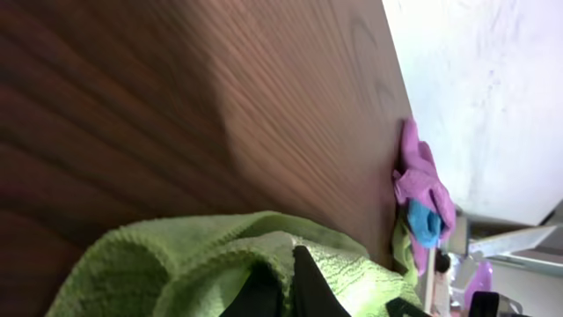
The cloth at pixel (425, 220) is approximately 65 mm in width.
